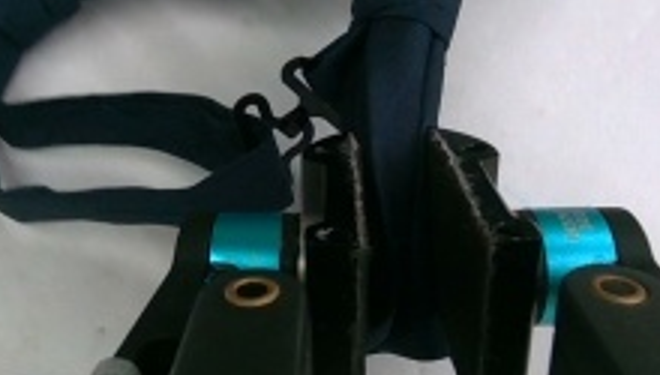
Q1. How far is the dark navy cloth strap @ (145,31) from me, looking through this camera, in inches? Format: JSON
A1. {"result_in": 5.9}

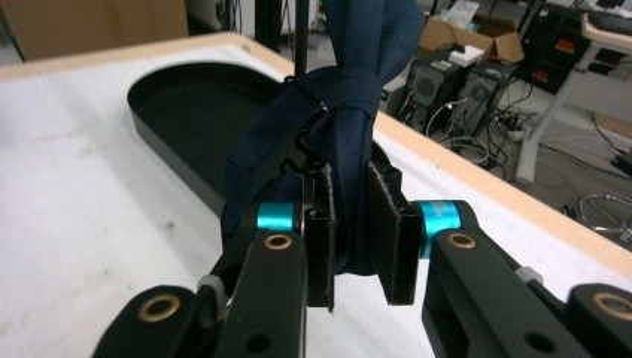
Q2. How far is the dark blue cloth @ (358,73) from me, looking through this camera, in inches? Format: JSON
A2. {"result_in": 3.5}

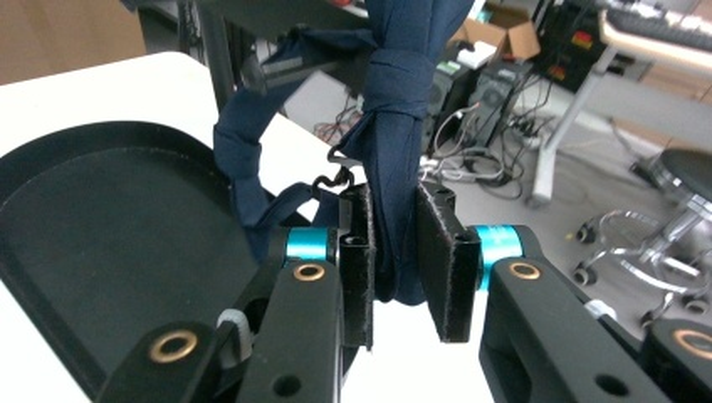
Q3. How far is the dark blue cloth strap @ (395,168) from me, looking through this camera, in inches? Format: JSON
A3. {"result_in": 3.5}

